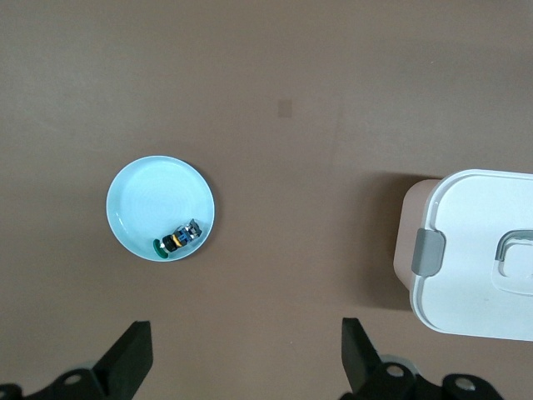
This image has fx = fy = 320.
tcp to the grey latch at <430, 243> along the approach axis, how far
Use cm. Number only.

26.5

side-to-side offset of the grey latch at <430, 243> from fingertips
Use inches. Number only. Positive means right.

8.9

